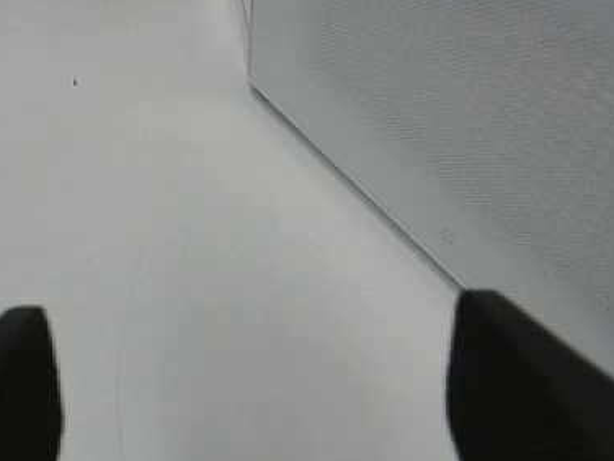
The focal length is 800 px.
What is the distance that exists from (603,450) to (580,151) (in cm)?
27.2

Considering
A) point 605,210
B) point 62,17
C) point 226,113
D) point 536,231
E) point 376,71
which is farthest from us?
point 62,17

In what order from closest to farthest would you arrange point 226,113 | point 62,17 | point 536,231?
point 536,231 → point 226,113 → point 62,17

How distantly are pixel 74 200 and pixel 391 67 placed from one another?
7.95 inches

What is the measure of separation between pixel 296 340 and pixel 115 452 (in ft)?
0.351

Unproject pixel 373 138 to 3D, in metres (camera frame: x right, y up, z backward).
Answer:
(0.037, 0.051, -0.449)

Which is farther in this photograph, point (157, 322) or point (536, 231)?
point (157, 322)

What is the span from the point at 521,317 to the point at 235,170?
0.396 metres

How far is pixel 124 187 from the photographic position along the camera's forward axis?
48.1cm

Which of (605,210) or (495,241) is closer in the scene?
(605,210)

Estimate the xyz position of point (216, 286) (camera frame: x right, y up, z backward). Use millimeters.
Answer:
(-50, -31, -442)

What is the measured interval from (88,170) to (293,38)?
0.485 ft

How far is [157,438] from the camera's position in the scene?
1.263 feet

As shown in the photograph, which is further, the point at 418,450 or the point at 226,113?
the point at 226,113

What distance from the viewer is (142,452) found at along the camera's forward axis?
0.380m

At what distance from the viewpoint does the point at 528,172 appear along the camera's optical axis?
364 mm

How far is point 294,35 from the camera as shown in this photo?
465 millimetres

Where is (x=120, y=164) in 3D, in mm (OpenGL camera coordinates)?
(-116, 41, -493)

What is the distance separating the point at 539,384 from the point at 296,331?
33.8cm

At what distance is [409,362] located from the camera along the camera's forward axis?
0.422 metres

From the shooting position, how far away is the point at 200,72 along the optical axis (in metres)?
0.550

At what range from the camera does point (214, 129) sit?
0.517 metres

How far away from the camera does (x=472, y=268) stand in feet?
1.418
